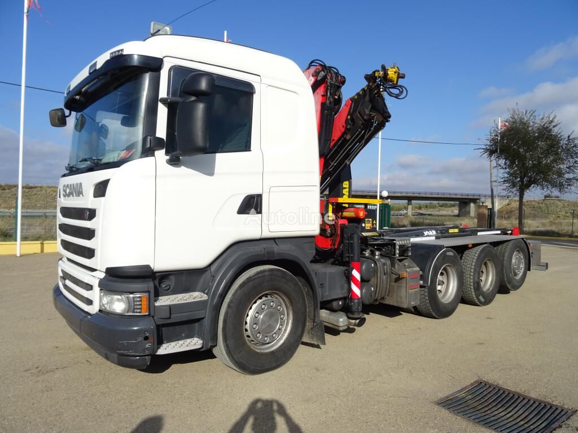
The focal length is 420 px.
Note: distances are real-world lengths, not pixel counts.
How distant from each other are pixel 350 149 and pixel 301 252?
230 cm

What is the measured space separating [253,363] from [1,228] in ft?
53.9

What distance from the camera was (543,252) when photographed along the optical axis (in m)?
15.6

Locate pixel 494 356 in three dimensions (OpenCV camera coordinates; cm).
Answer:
(236, 160, 481)

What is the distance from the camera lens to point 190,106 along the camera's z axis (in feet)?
11.0

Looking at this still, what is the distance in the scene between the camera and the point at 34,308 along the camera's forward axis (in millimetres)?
6516

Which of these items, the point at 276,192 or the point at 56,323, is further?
the point at 56,323

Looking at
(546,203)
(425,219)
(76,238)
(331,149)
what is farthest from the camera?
(546,203)

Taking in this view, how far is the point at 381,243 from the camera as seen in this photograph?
5.93m

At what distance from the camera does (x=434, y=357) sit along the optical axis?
15.5ft

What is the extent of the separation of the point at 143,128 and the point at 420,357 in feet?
12.4

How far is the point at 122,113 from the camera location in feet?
12.0

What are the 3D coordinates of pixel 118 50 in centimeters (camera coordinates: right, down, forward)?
(-145, -141, 355)

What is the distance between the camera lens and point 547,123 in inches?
963

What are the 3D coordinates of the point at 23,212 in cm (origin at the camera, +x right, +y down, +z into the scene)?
(-983, -16, 1552)

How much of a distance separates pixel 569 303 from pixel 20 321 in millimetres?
8878

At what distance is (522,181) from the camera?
25.0m

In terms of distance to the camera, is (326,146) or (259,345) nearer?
(259,345)

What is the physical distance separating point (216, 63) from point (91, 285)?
88.6 inches

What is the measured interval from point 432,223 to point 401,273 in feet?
98.0

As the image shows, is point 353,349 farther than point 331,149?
No

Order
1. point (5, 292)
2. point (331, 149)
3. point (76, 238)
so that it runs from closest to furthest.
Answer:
point (76, 238) < point (331, 149) < point (5, 292)

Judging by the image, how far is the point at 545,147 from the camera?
24.2 m
